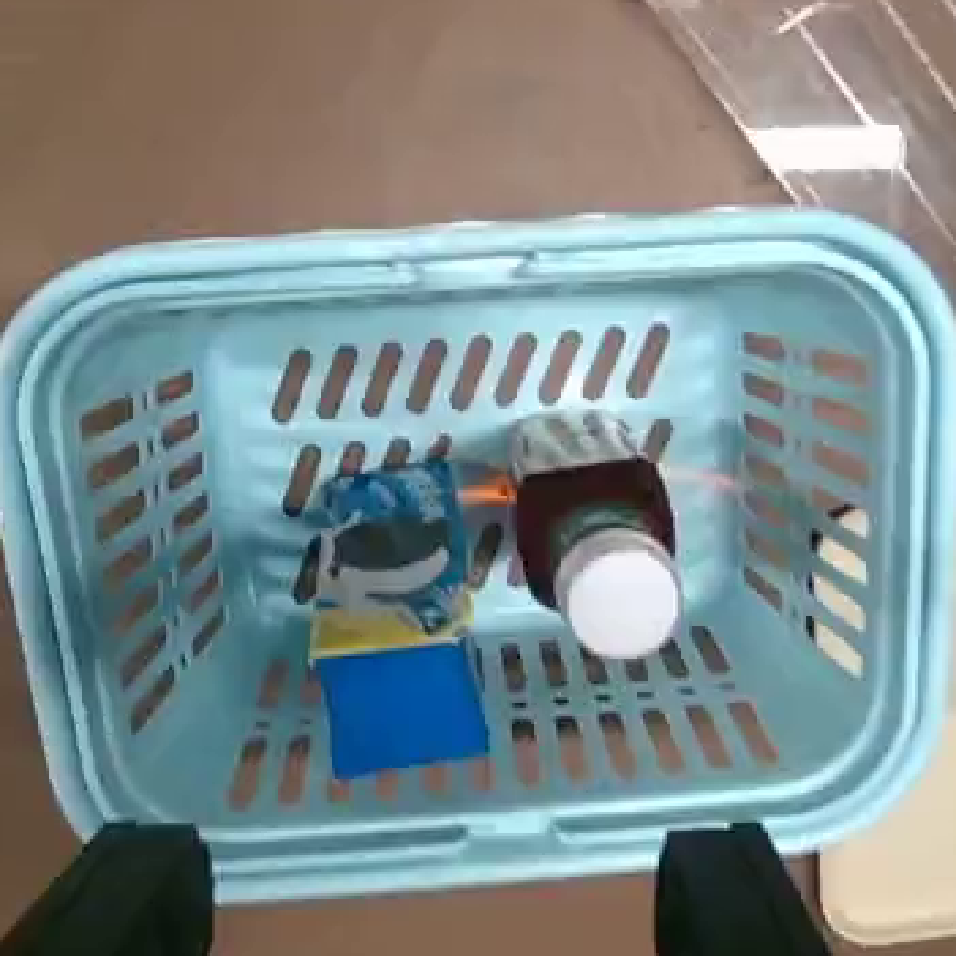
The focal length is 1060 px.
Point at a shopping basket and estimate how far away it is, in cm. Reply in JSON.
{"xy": [74, 303], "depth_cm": 32.7}
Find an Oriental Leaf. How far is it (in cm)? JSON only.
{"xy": [603, 543], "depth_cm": 34.0}
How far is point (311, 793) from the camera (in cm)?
41.5
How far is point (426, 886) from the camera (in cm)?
38.3
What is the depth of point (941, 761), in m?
0.584
